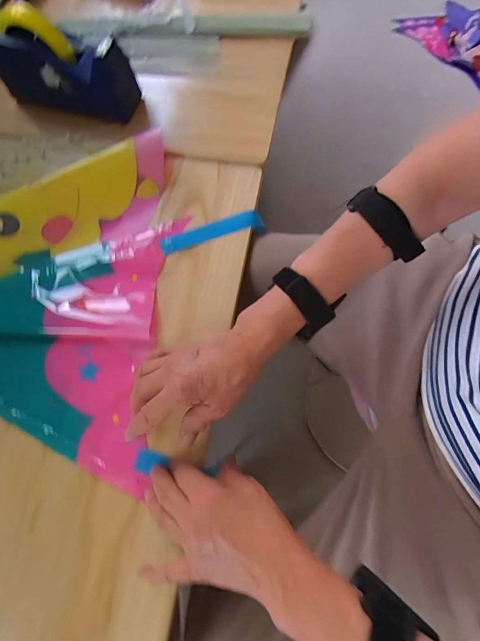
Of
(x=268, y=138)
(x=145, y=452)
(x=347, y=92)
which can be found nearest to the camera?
(x=145, y=452)

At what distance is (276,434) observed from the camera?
0.918 metres

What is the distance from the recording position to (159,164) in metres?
0.494

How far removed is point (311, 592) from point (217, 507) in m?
0.090

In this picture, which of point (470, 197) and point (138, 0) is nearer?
point (470, 197)

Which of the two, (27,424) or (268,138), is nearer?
(27,424)

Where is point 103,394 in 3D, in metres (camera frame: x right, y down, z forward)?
(-0.162, 0.087, 0.414)

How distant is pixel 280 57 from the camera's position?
0.551 metres

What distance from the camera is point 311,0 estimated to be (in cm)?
108.2

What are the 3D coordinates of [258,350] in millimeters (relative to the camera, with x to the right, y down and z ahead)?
(17, 27, 321)

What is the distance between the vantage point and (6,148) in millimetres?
536

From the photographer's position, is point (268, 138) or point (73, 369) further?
point (268, 138)

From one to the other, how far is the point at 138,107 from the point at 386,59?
3.536 ft

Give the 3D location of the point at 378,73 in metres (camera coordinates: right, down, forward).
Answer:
(0.467, -0.837, 1.177)

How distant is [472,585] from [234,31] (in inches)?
30.81

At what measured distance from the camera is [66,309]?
1.424ft

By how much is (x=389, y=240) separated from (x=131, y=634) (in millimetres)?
452

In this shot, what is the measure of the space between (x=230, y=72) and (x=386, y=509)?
0.629 meters

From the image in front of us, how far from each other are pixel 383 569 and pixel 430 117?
52.64 inches

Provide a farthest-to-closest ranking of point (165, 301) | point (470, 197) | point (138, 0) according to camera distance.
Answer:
point (138, 0) > point (165, 301) > point (470, 197)

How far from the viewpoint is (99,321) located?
0.435 metres

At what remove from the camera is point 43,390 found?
0.414 metres

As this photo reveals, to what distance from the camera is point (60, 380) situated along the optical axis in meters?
0.418
